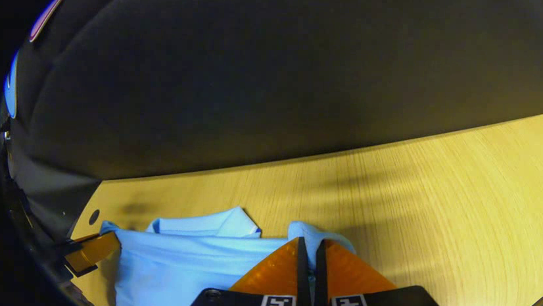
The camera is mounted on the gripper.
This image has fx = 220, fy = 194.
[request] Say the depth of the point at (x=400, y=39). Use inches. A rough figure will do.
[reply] approximately 4 inches
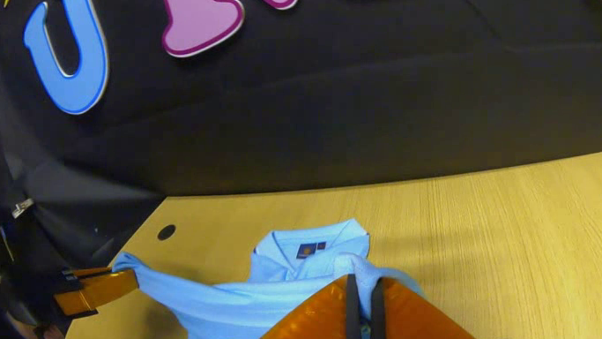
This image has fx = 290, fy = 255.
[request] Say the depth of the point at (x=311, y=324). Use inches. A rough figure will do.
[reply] approximately 4 inches
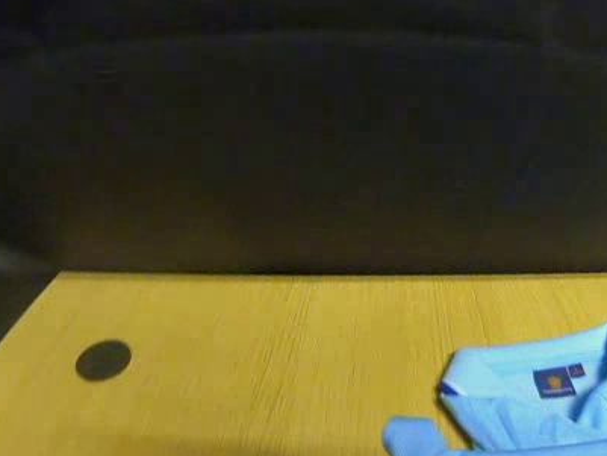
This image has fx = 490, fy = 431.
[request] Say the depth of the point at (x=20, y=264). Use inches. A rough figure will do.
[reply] approximately 17 inches
